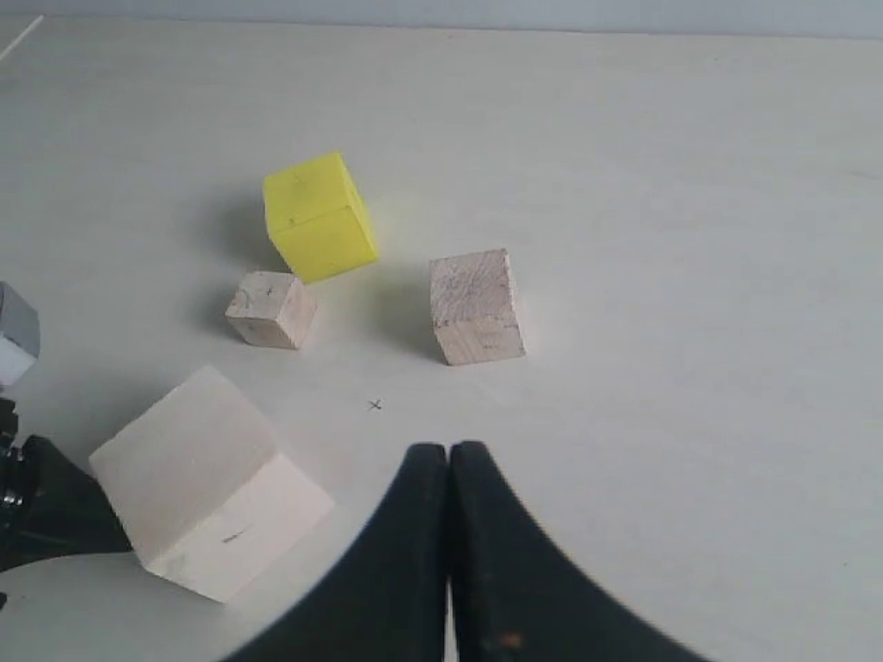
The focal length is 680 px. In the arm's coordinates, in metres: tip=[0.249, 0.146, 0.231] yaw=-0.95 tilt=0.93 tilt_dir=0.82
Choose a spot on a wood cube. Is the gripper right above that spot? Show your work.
Wood cube: at (210, 497)
Spot straight below the gripper: (567, 640)
Gap right in the picture ≈ -0.161 m
Gap up in the picture ≈ 0.059 m
Picture right, in the arm's axes = (cos(yaw), sin(yaw)) = (cos(-0.95), sin(-0.95)) = (0.582, -0.813)
Picture up, in the arm's axes = (-sin(yaw), cos(yaw)) = (0.813, 0.582)
Move = gap right × picture right + gap up × picture up = -0.161 × (0.582, -0.813) + 0.059 × (0.813, 0.582) = (-0.046, 0.165) m
Goal = tip + move = (0.249, 0.146) + (-0.046, 0.165) = (0.203, 0.311) m
Length of the move = √((-0.046)² + 0.165²) = 0.171 m
Lined up (within 0.02 m)? 0.171 ≥ 0.02, so no
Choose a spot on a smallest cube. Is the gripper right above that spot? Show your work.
Smallest cube: at (271, 311)
Spot straight below the gripper: (567, 640)
Gap right in the picture ≈ -0.175 m
Gap up in the picture ≈ 0.197 m
Picture right, in the arm's axes = (cos(yaw), sin(yaw)) = (cos(-0.95), sin(-0.95)) = (0.582, -0.813)
Picture up, in the arm's axes = (-sin(yaw), cos(yaw)) = (0.813, 0.582)
Move = gap right × picture right + gap up × picture up = -0.175 × (0.582, -0.813) + 0.197 × (0.813, 0.582) = (0.058, 0.257) m
Goal = tip + move = (0.249, 0.146) + (0.058, 0.257) = (0.307, 0.403) m
Length of the move = √(0.058² + 0.257²) = 0.263 m
Lined up (within 0.02 m)? 0.263 ≥ 0.02, so no
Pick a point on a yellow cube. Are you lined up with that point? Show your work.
Yellow cube: at (318, 214)
Spot straight below the gripper: (567, 640)
Gap right in the picture ≈ -0.139 m
Gap up in the picture ≈ 0.257 m
Picture right, in the arm's axes = (cos(yaw), sin(yaw)) = (cos(-0.95), sin(-0.95)) = (0.582, -0.813)
Picture up, in the arm's axes = (-sin(yaw), cos(yaw)) = (0.813, 0.582)
Move = gap right × picture right + gap up × picture up = -0.139 × (0.582, -0.813) + 0.257 × (0.813, 0.582) = (0.128, 0.263) m
Goal = tip + move = (0.249, 0.146) + (0.128, 0.263) = (0.377, 0.409) m
Length of the move = √(0.128² + 0.263²) = 0.292 m
Lined up (within 0.02 m)? 0.292 ≥ 0.02, so no
